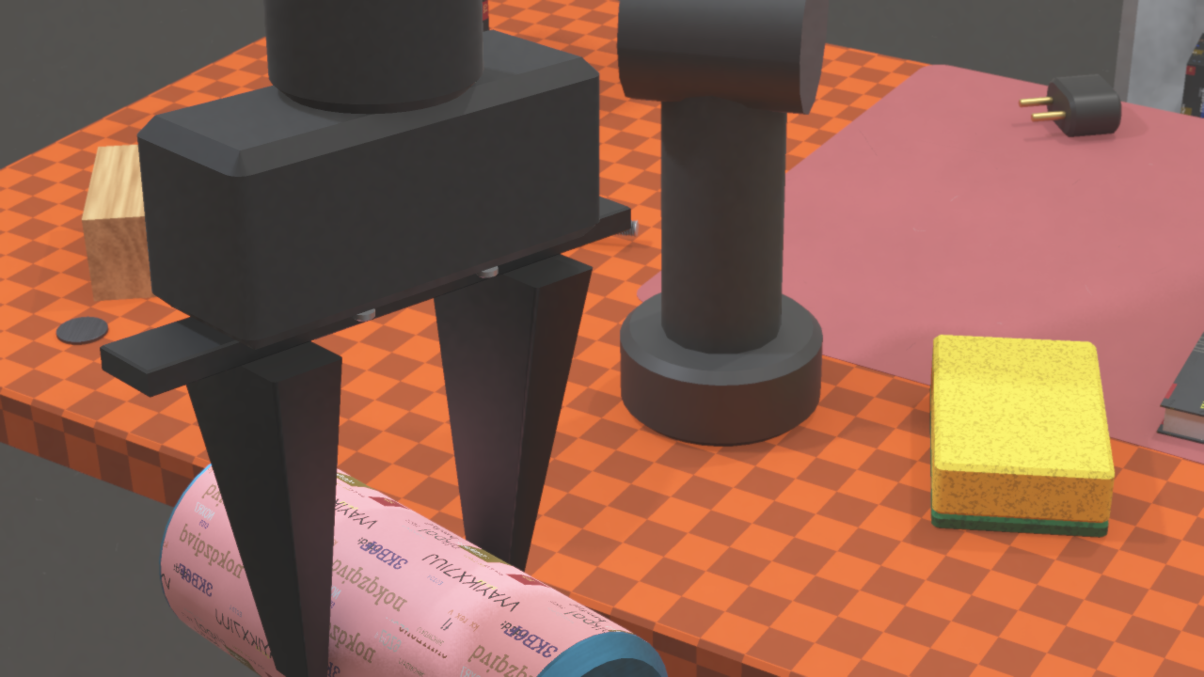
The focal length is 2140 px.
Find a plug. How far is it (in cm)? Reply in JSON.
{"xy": [1079, 105], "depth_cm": 109.7}
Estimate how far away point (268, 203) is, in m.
0.416
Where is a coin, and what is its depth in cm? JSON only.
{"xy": [82, 330], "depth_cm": 94.5}
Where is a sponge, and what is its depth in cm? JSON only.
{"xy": [1019, 437], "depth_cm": 80.6}
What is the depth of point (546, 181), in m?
0.467
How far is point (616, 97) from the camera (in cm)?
116.8
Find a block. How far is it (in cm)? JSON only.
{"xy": [117, 227], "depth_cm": 95.6}
